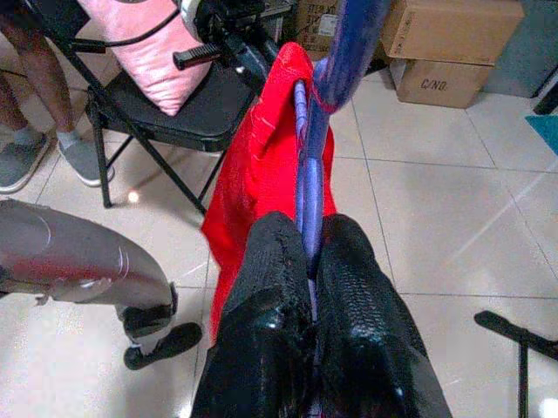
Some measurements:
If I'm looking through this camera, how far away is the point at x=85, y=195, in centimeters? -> 113.8cm
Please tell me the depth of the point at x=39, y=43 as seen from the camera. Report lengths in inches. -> 40.0in
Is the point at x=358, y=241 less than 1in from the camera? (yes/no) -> no
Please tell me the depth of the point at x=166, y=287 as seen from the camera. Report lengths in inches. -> 23.2in
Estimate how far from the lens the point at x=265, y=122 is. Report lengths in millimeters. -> 139mm
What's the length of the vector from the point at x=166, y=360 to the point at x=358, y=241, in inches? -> 36.1in
